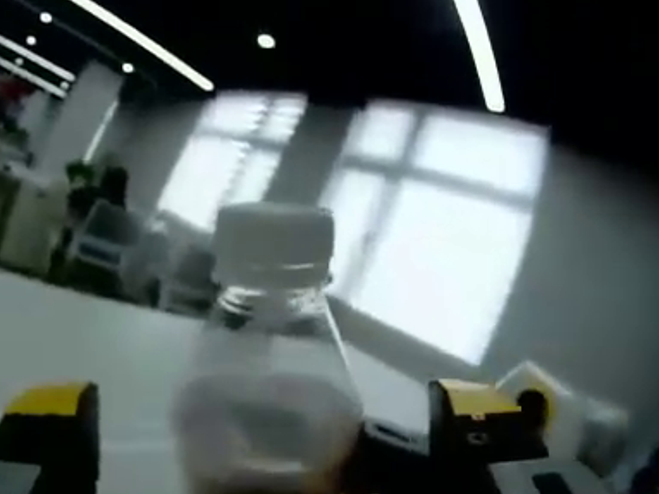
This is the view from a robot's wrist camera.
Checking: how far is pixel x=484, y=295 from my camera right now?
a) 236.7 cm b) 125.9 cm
a)
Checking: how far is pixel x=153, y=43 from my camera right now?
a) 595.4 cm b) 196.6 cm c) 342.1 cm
c)
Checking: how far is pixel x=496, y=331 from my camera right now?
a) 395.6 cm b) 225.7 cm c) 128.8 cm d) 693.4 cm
b)
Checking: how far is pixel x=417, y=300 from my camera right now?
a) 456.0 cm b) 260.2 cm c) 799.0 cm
b)
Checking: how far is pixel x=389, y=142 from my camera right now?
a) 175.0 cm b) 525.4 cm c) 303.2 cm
c)
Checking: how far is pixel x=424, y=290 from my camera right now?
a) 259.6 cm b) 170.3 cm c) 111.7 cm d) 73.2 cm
a)
